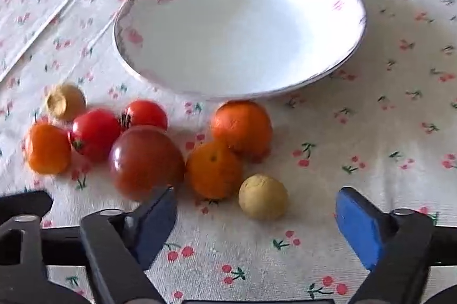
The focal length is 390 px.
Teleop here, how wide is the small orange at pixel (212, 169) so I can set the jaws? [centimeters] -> 3.1cm.
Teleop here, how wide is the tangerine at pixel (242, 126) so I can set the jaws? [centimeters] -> 3.5cm.
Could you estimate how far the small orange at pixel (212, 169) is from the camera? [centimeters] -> 19.9cm.
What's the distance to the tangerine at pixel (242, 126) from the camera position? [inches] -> 8.3in.
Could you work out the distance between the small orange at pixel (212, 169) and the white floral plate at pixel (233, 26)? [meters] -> 0.142m.
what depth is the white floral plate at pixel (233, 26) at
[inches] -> 12.0in.
